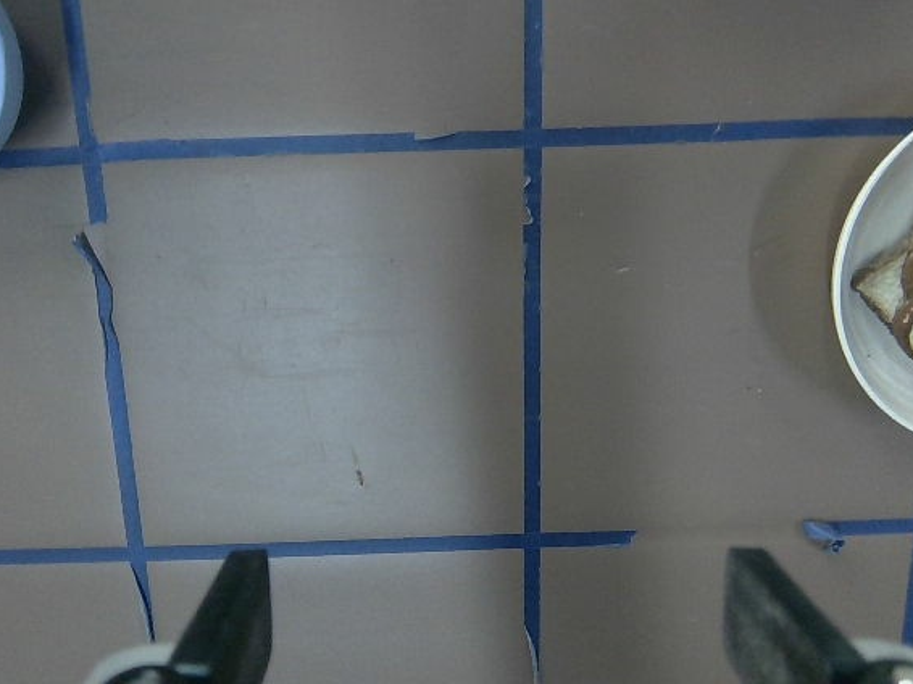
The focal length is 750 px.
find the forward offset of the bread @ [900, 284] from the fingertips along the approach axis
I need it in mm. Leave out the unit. 254
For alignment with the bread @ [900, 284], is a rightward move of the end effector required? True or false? True
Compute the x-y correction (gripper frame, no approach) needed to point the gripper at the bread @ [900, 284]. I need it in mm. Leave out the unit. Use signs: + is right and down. (240, -38)
